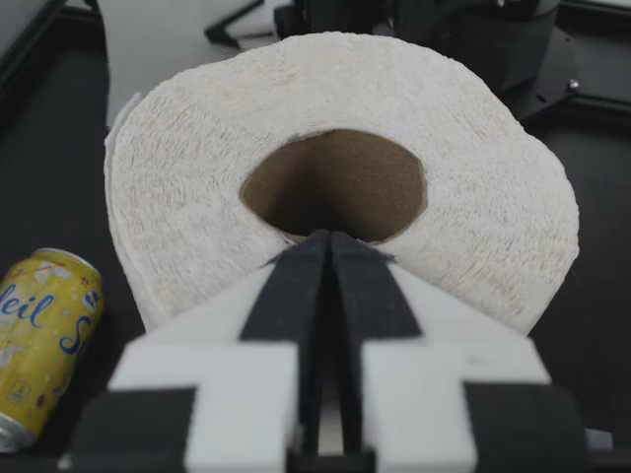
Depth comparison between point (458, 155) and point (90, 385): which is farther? Point (90, 385)
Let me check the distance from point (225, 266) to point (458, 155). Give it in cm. 5.5 centimeters
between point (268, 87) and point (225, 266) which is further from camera Point (268, 87)
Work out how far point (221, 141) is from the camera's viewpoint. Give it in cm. 13.2 centimeters
